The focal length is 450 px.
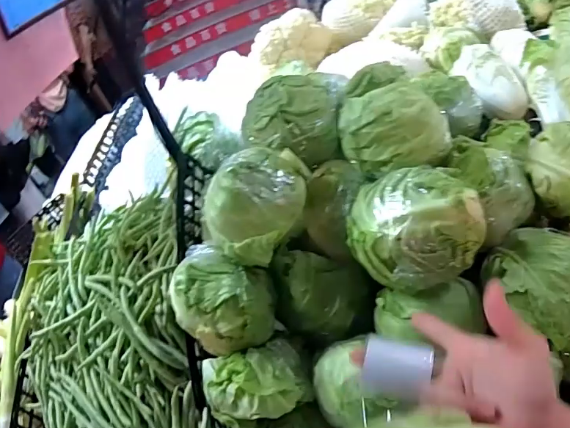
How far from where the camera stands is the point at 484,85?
669mm

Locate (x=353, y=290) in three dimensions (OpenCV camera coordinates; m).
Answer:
(0.076, 0.088, 0.510)

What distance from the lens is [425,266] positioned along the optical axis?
16.20 inches

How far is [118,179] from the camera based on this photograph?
0.99 meters

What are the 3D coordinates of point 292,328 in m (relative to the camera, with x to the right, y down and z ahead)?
(0.004, 0.140, 0.552)

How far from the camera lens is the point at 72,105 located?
7.232 feet

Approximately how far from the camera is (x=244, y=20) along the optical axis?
3069mm

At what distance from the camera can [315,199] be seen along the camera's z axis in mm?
547

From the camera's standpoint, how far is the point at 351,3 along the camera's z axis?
3.096ft

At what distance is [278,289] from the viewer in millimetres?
531

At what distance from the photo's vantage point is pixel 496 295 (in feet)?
0.92

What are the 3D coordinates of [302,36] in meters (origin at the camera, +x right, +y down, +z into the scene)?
(0.023, -0.378, 0.928)
